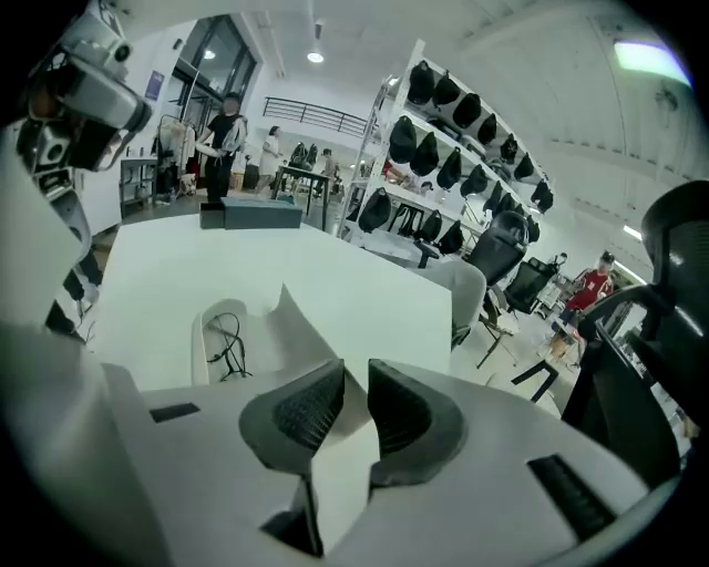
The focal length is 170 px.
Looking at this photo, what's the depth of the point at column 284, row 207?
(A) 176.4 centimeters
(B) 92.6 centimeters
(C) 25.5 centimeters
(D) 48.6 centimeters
(D)
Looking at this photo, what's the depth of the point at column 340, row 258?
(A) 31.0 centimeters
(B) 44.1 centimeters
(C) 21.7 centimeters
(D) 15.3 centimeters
(B)
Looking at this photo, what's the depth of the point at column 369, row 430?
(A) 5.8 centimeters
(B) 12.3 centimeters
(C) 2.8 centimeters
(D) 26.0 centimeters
(B)
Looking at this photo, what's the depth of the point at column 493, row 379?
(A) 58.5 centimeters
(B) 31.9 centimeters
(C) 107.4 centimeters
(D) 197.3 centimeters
(A)
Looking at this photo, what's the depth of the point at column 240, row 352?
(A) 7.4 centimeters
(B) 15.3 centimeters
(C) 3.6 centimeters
(B)
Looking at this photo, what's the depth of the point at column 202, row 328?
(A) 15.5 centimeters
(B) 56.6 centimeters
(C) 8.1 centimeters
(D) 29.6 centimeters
(A)
